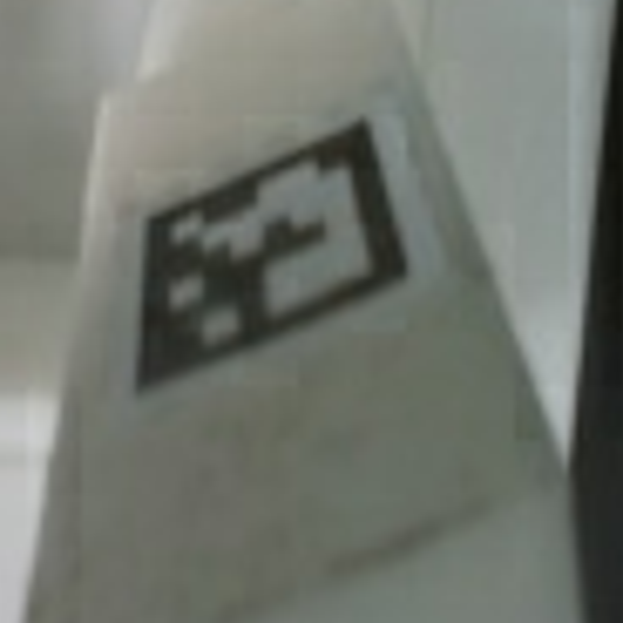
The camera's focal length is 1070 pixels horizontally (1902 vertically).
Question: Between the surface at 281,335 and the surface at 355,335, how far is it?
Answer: about 6mm

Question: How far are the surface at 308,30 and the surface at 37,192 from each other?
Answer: about 50mm

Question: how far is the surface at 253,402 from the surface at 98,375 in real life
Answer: about 15mm

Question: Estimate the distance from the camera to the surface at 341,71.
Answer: about 102mm

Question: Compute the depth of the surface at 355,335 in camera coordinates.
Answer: about 75mm

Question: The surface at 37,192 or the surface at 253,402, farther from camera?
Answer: the surface at 37,192

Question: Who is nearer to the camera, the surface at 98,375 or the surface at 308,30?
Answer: the surface at 98,375

